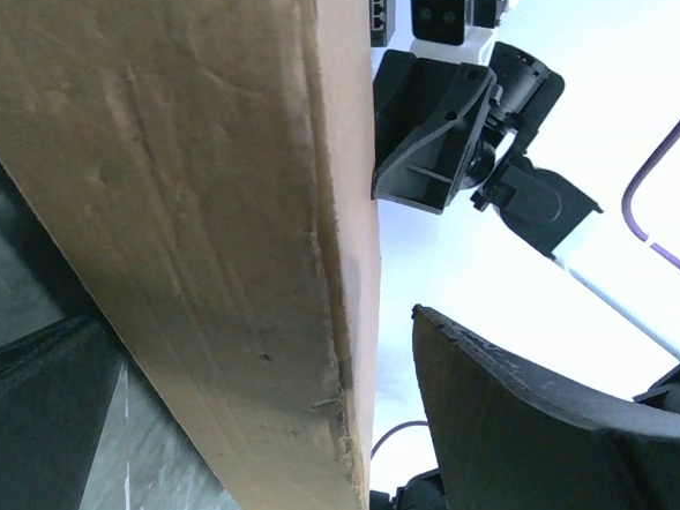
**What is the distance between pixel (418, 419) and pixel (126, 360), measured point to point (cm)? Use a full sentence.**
The distance of pixel (418, 419) from pixel (126, 360) is about 73.0 centimetres.

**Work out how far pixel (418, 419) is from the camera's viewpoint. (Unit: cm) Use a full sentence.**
From where the picture was taken, pixel (418, 419) is about 82.6 centimetres away.

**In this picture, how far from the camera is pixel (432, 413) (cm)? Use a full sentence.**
From the lens, pixel (432, 413) is about 12.9 centimetres away.

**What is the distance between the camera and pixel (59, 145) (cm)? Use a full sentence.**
The z-distance from the camera to pixel (59, 145) is 8.0 centimetres.

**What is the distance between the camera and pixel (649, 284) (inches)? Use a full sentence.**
Along the camera's viewing axis, pixel (649, 284) is 16.9 inches out.

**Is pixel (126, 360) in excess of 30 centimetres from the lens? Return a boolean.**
False

